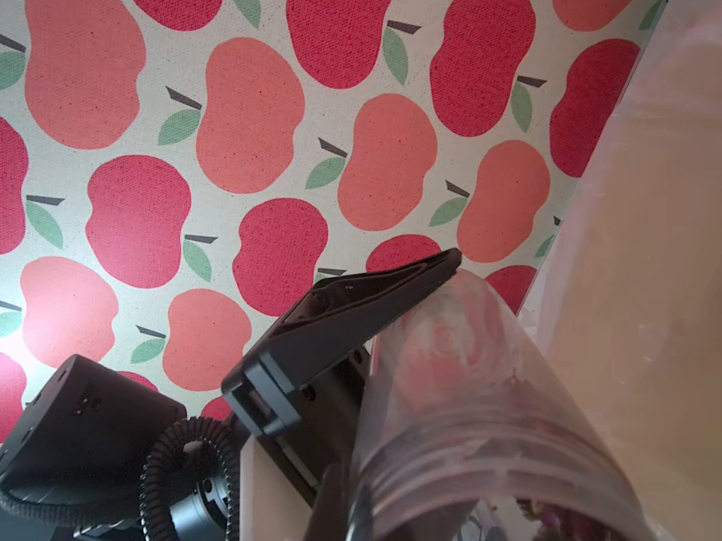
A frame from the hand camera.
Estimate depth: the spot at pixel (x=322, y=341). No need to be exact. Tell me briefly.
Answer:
139 millimeters.
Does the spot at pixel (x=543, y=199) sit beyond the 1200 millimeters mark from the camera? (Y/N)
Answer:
N.
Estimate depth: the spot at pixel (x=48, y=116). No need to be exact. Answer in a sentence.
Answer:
I'd estimate 483 millimeters.
